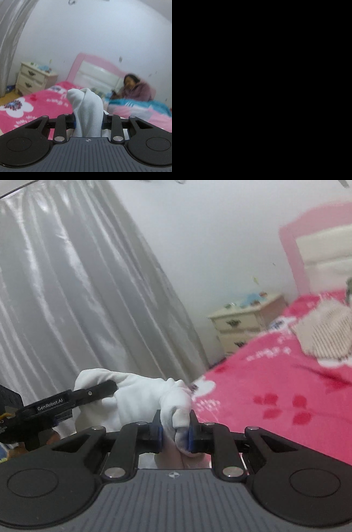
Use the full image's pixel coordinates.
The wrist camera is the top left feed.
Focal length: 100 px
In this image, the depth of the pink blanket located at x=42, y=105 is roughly 58.7 cm.
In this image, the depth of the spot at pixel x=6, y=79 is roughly 105.2 cm.
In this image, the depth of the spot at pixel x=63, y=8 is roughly 134.7 cm.
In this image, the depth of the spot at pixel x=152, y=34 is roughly 132.2 cm.
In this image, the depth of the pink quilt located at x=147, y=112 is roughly 55.9 cm.
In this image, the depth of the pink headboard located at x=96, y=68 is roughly 144.2 cm.
